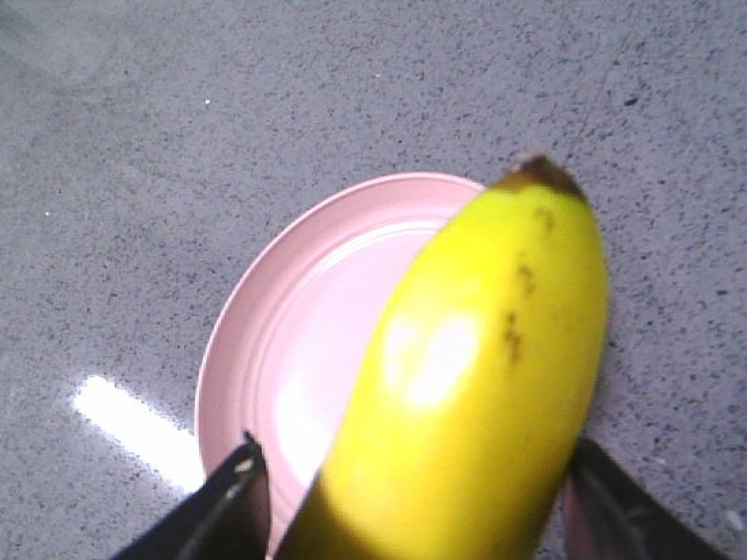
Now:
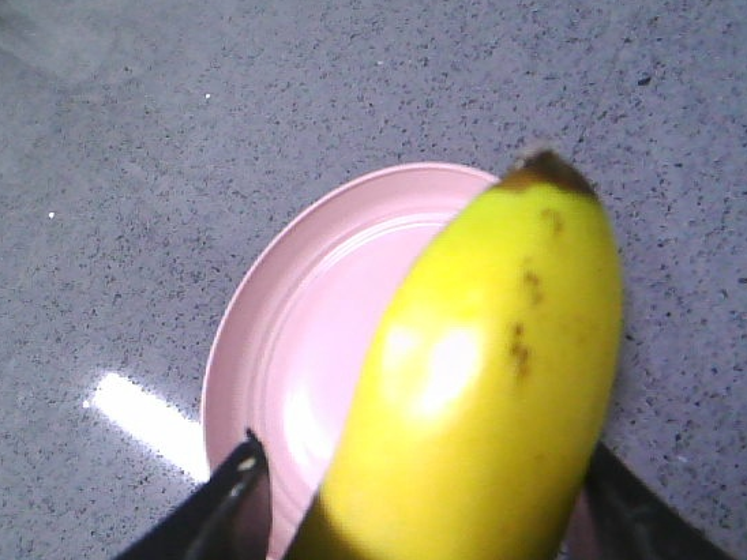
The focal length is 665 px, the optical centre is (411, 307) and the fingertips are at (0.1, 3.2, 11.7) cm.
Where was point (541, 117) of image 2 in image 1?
[533, 133]
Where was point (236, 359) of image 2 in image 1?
[230, 358]
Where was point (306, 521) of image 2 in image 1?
[305, 503]
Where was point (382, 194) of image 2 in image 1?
[377, 201]
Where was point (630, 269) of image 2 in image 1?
[614, 279]
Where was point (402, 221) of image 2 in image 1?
[397, 228]
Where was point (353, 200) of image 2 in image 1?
[349, 207]
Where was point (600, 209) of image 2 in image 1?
[589, 211]
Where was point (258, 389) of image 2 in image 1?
[251, 387]
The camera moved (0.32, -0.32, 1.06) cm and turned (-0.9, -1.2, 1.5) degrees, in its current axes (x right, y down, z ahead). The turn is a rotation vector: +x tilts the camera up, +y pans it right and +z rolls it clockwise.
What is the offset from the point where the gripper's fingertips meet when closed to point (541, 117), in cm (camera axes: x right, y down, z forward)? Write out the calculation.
In image 1: (533, 133)
Lens distortion: small
Corrected for the turn = (533, 133) rotated by (0.9, 1.2, -1.5) degrees = (543, 118)
Parallax in x = 543 - 541 = 2 px, too small to triangulate
Estimated depth ≈ 33.7 cm
Right of the camera = (x - centre x) × depth / focal length = (541 - 411) × 33.7 / 665 = 6.6 cm
Down from the camera = (y - centre y) × depth / focal length = (117 - 307) × 33.7 / 665 = -9.6 cm
From the fingertips = (right, down, depth) - fingertips = (6.6, -9.6, 33.7) - (0.1, 3.2, 11.7) = (6.5, -12.8, 22.0) cm
If I closed now, would that point be between the fingertips? no
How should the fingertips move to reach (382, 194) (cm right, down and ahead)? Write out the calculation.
In image 1: (377, 201)
Lens distortion: small
Corrected for the turn = (377, 201) rotated by (0.9, 1.2, -1.5) degrees = (388, 191)
Parallax in x = 388 - 382 = 6 px, too small to triangulate
Estimated depth ≈ 34.8 cm
Right of the camera = (x - centre x) × depth / focal length = (382 - 411) × 34.8 / 665 = -1.5 cm
Down from the camera = (y - centre y) × depth / focal length = (194 - 307) × 34.8 / 665 = -5.9 cm
From the fingertips = (right, down, depth) - fingertips = (-1.5, -5.9, 34.8) - (0.1, 3.2, 11.7) = (-1.6, -9.1, 23.1) cm
If I closed now, would that point be between the fingertips? no
